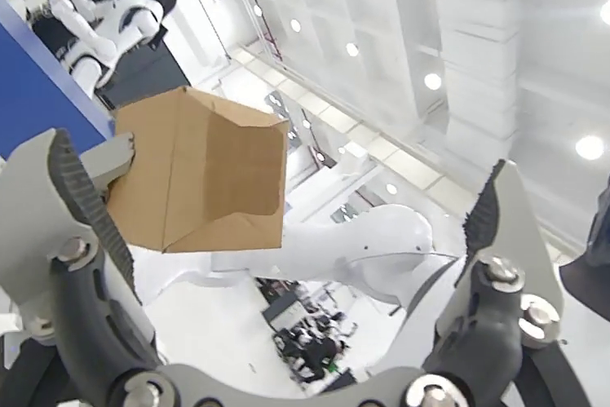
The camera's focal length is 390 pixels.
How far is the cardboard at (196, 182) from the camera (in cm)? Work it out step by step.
Real size ≈ 7.9 cm
Edges: (193, 251), (202, 92)
Size in pixels = √((202 - 193)² + (251 - 92)²) = 159 px
Depth = focal length · real size / size in pixels = 390 · 7.9 / 159 = 19.4 cm
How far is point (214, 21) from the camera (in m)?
7.004
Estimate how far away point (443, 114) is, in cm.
634.9
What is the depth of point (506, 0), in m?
4.319
